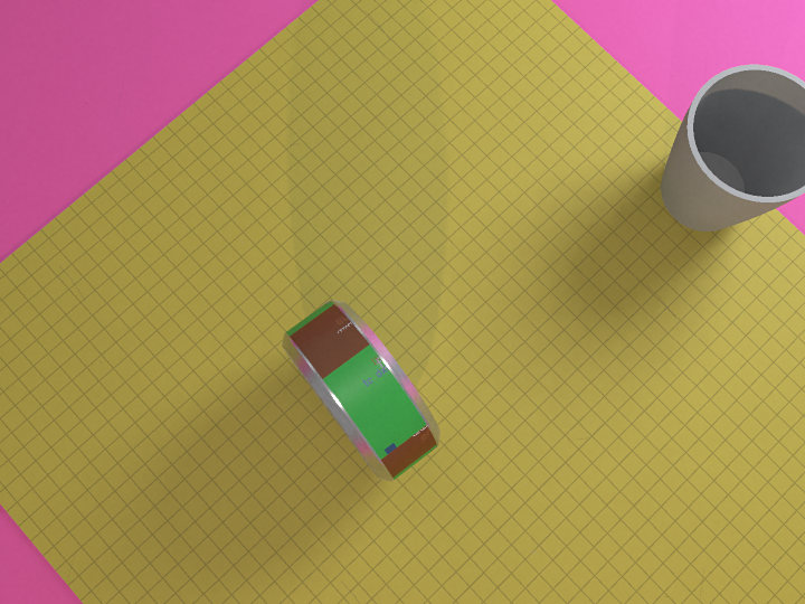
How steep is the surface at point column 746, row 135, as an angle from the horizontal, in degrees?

81°

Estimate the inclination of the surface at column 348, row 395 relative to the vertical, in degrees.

85°

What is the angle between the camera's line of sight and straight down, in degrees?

13°

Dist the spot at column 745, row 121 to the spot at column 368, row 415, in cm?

25.1 cm

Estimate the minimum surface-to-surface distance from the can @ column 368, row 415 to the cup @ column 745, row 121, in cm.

16.5 cm

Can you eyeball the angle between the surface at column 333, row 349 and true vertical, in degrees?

67°

